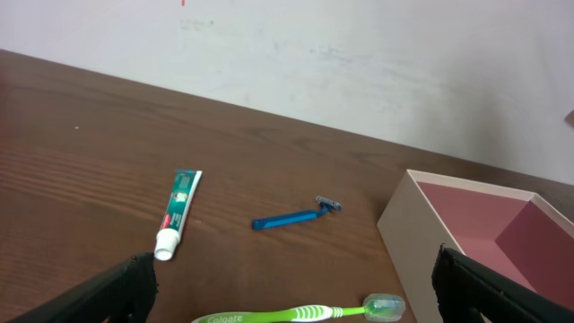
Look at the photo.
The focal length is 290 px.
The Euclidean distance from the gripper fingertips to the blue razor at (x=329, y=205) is 30.0 cm.
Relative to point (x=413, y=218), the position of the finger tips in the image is lower.
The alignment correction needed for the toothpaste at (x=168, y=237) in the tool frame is 11.1 cm to the left and 10.8 cm down.
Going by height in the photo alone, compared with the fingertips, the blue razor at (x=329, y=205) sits higher.
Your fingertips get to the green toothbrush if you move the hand 8.6 cm to the right, 16.6 cm down and 10.9 cm forward.
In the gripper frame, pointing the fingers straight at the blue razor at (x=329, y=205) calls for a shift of 5.4 cm to the right and 15.1 cm down.
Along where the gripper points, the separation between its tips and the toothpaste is 14.0 cm.
